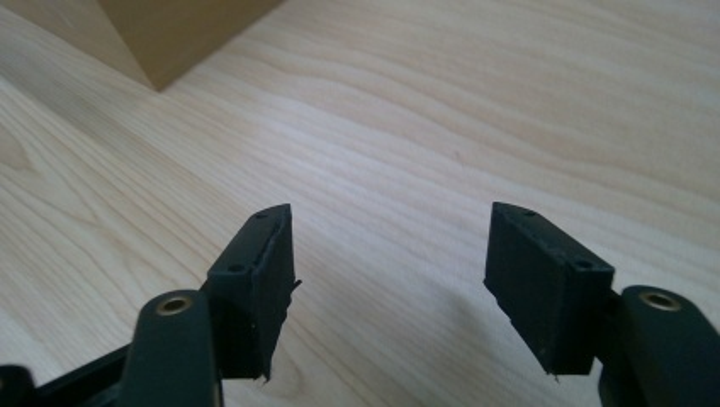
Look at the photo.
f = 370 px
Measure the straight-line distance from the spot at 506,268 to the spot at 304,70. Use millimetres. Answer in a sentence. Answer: As the crow flies, the spot at 506,268 to the spot at 304,70 is 143 millimeters.
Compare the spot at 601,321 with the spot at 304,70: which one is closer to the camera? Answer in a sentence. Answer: Of the spot at 601,321 and the spot at 304,70, the camera is closer to the spot at 601,321.
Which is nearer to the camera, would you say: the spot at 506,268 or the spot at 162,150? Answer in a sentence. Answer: Comparing how far the spot at 506,268 and the spot at 162,150 are from the camera, the nearer is the spot at 506,268.
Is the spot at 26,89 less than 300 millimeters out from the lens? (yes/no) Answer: Yes.
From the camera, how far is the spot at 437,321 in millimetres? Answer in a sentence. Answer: From where the picture was taken, the spot at 437,321 is about 116 millimeters away.
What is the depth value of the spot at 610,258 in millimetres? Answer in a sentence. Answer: The camera sees the spot at 610,258 at a depth of 123 millimeters.
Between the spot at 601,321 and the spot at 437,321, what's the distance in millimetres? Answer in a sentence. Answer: The actual distance between the spot at 601,321 and the spot at 437,321 is close to 55 millimeters.
